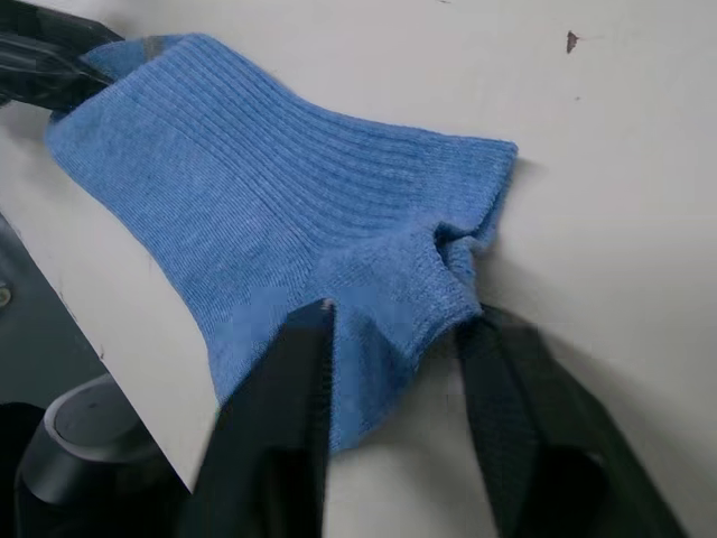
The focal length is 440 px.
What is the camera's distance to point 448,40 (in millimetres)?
128

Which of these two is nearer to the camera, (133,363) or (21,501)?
(133,363)

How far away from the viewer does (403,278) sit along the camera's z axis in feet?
0.299

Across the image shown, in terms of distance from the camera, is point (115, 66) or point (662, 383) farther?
point (115, 66)

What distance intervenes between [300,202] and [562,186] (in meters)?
0.073

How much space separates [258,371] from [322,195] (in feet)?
0.234

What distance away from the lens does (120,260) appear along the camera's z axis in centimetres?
16.4

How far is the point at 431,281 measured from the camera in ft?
0.285

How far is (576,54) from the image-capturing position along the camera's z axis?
11.0 centimetres

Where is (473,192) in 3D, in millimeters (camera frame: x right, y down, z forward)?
(28, -18, 104)

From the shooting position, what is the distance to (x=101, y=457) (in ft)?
0.958

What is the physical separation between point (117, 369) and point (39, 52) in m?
0.138

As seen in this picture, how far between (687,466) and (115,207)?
7.43 inches

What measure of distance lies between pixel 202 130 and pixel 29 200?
0.363 ft

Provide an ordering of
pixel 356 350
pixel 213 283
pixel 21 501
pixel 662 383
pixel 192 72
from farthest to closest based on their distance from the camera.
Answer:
pixel 21 501 → pixel 192 72 → pixel 213 283 → pixel 356 350 → pixel 662 383

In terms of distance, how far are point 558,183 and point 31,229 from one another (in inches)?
8.55

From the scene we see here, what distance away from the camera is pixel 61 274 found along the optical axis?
0.177 meters

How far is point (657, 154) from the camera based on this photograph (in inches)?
3.75

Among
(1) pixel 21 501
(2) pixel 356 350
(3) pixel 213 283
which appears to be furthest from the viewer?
(1) pixel 21 501

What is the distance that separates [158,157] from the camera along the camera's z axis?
6.53 inches

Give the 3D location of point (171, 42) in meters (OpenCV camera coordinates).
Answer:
(-0.077, -0.094, 0.180)

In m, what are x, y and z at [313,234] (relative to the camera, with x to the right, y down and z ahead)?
(-0.013, -0.010, 0.127)

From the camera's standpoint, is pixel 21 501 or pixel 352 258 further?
pixel 21 501
